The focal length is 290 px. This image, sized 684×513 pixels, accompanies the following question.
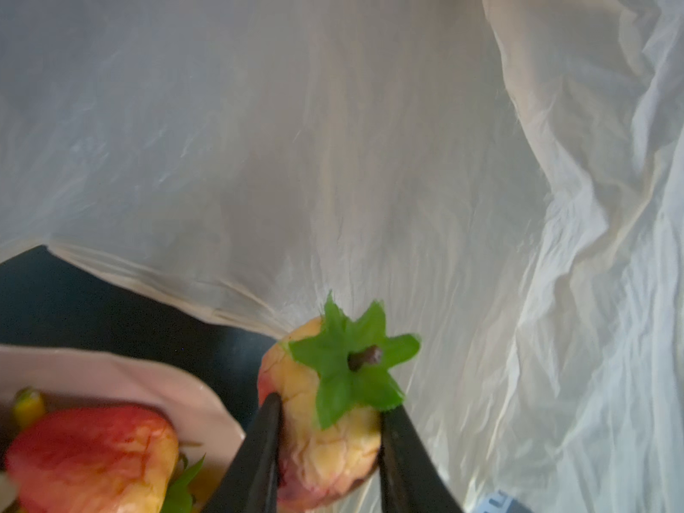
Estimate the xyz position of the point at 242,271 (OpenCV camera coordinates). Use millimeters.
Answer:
(-68, 10, 192)

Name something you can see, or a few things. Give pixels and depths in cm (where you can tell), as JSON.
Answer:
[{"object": "plastic bag", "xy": [363, 155]}, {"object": "pale red-and-yellow strawberry", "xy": [328, 448], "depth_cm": 7.4}]

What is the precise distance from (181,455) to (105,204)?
14.9 cm

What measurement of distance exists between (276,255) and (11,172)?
155 millimetres

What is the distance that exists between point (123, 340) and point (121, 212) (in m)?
0.074

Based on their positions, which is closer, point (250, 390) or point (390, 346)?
point (390, 346)

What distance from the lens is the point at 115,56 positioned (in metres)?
0.162

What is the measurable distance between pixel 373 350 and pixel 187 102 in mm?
186

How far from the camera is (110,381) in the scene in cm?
14.0

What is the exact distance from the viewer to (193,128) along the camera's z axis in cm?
17.9

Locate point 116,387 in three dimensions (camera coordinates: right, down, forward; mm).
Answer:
(-117, 64, 143)

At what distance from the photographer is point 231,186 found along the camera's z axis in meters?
0.189

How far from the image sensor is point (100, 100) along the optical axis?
16.1 cm

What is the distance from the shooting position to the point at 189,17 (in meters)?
0.174

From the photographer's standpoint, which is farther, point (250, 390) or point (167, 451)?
point (250, 390)

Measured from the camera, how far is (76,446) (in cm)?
12.9

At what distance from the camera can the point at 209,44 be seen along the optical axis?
0.179m

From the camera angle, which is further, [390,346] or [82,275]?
[82,275]
